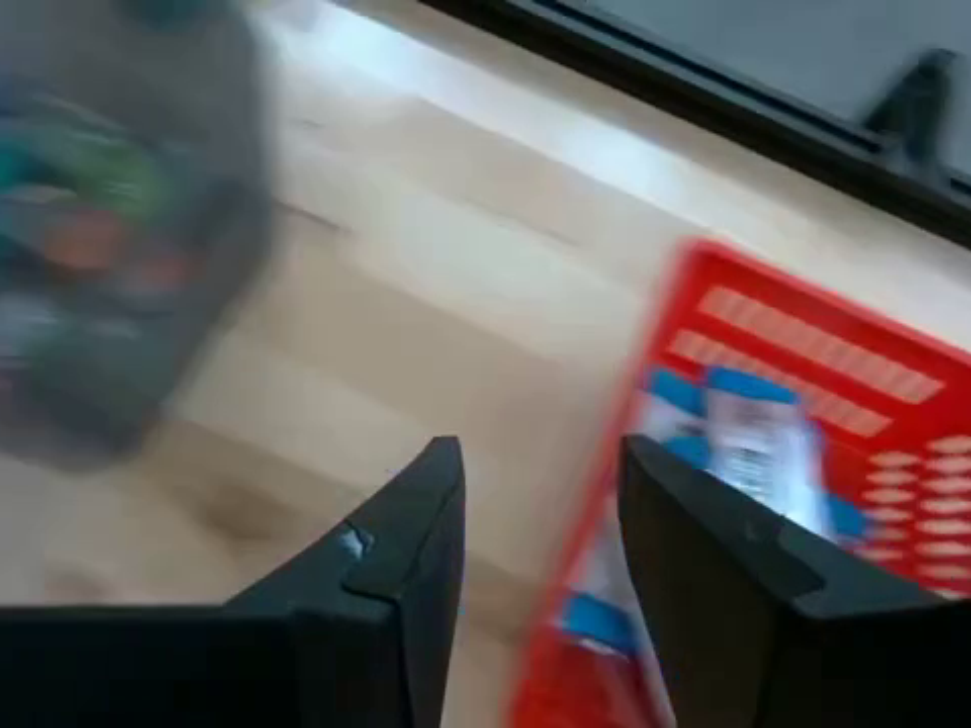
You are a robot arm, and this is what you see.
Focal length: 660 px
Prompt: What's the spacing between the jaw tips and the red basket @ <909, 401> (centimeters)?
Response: 16.8

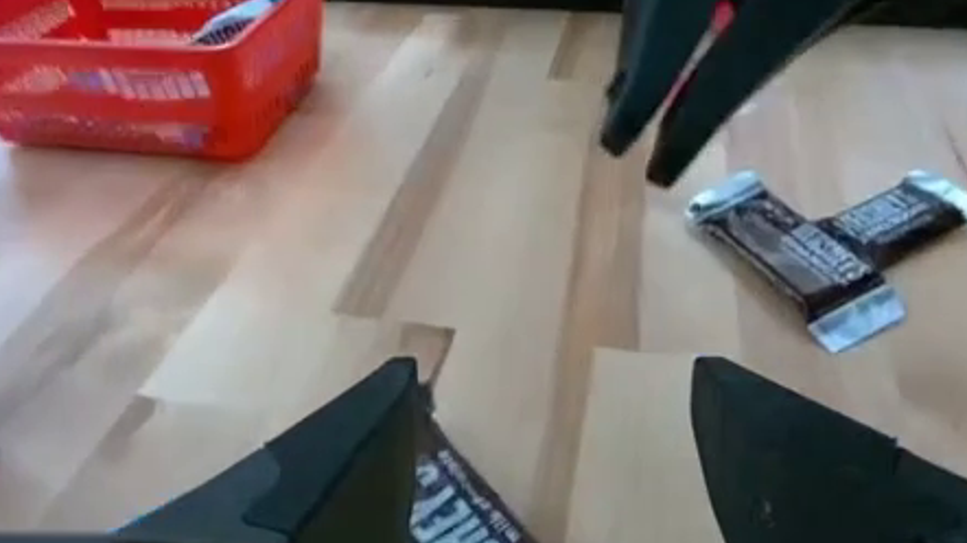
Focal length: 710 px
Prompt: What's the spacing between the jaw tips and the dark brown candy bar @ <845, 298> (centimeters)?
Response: 14.8

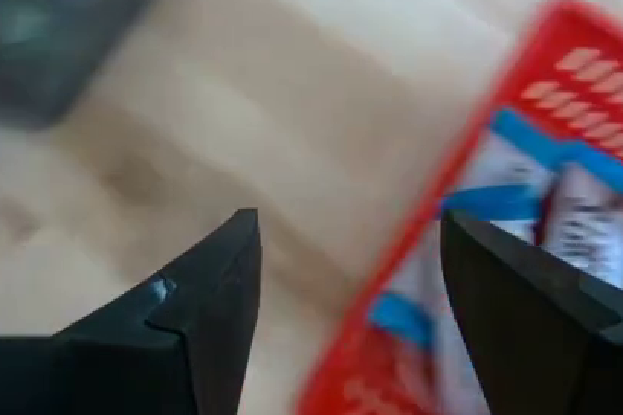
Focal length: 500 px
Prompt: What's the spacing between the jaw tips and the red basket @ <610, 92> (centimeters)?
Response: 11.5

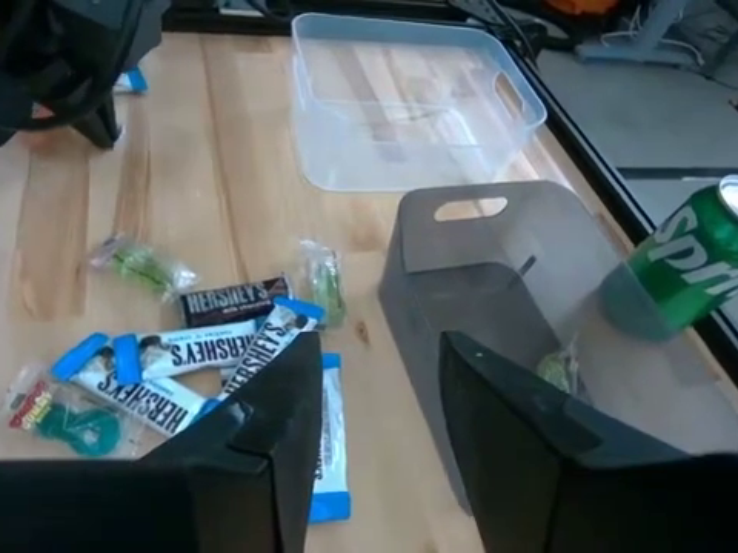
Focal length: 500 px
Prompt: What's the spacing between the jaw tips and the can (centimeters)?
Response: 29.3

